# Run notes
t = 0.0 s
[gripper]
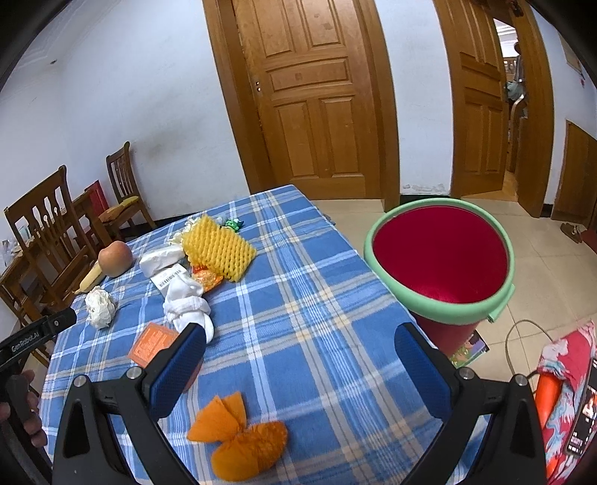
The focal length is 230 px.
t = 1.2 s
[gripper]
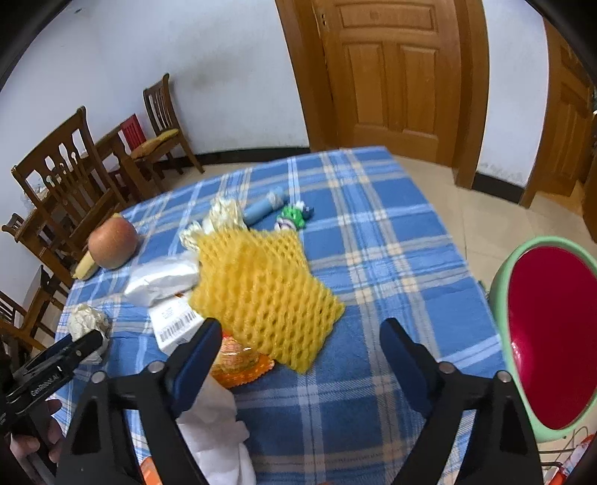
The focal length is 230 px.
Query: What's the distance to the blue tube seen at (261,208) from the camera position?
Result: The camera is 23.7 centimetres from the blue tube seen at (261,208).
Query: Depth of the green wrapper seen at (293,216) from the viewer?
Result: Roughly 21.3 centimetres from the viewpoint.
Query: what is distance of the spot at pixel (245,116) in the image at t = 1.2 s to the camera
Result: Roughly 125.7 centimetres from the viewpoint.
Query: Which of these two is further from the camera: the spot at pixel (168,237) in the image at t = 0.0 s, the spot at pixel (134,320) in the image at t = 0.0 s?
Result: the spot at pixel (168,237) in the image at t = 0.0 s
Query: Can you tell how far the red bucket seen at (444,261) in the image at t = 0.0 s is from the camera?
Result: Its depth is about 41.4 centimetres.
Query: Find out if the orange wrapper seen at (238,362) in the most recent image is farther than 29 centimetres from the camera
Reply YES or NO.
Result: NO.
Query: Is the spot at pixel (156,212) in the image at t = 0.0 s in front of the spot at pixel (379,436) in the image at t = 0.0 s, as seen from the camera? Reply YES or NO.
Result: NO.
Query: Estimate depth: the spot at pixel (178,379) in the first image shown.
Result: About 7.3 centimetres.
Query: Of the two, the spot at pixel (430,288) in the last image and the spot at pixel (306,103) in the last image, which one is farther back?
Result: The spot at pixel (306,103) in the last image, I'd say.
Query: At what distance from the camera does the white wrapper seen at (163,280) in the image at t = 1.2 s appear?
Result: Approximately 15.8 centimetres.
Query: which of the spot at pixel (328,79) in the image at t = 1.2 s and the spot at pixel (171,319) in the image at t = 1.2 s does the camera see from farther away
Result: The spot at pixel (328,79) in the image at t = 1.2 s lies farther out.
